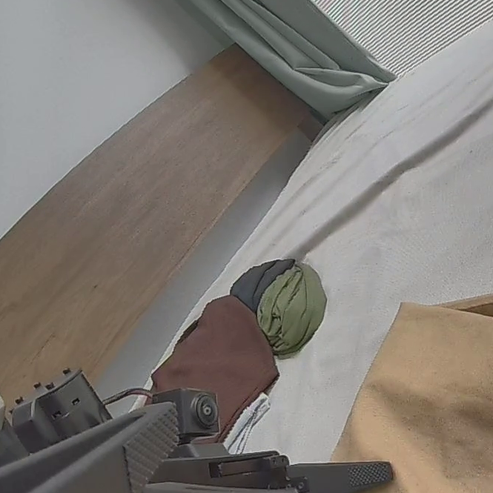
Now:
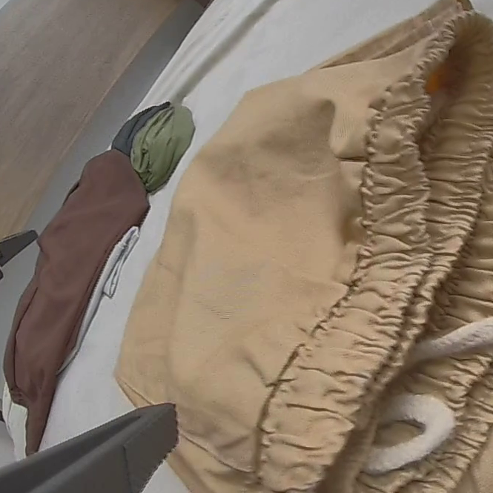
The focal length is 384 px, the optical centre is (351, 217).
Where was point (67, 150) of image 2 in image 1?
[175, 271]
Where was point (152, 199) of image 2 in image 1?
[281, 366]
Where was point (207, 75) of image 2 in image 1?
[332, 235]
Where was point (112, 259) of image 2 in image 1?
[239, 423]
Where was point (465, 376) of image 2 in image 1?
out of view
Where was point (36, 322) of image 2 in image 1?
hidden
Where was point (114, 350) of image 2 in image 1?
out of view
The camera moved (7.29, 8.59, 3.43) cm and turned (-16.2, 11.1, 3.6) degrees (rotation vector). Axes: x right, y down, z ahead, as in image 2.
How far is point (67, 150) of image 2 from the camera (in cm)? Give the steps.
Same point in image 1: (175, 271)
Lens distortion: too large to triangulate
Depth ≈ 83.0 cm
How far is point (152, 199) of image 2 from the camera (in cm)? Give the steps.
Same point in image 1: (281, 366)
Lens distortion: too large to triangulate
Depth ≈ 45.1 cm
